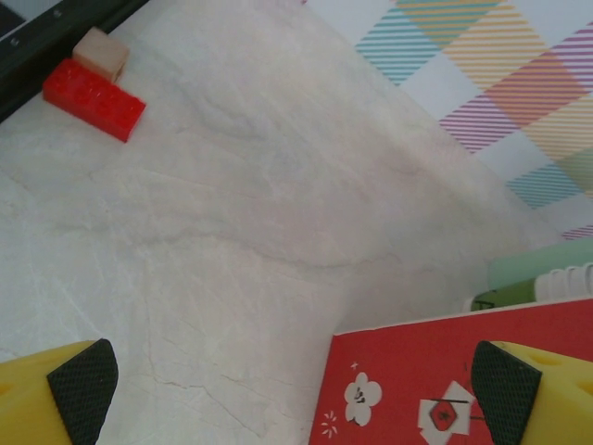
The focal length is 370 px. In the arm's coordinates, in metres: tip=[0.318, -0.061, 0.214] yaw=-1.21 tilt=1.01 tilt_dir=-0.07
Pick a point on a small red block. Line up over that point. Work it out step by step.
Small red block: pixel (77, 90)
Spot straight below the gripper: (131, 378)
Offset right in the image: about -0.075 m
Offset up in the image: about 0.194 m
Image right, in the arm's axes = (cos(yaw), sin(yaw)) = (cos(-1.21), sin(-1.21)) = (0.353, -0.936)
Image up, in the arm's axes = (-sin(yaw), cos(yaw)) = (0.936, 0.353)
Move = offset right * image right + offset up * image up = -0.075 * (0.353, -0.936) + 0.194 * (0.936, 0.353) = (0.155, 0.139) m
New position = tip + move = (0.318, -0.061) + (0.155, 0.139) = (0.473, 0.078) m
Length of the move = sqrt(0.155^2 + 0.139^2) = 0.208 m
Lined up to begin with (within 0.02 m)? 0.208 >= 0.02, so no
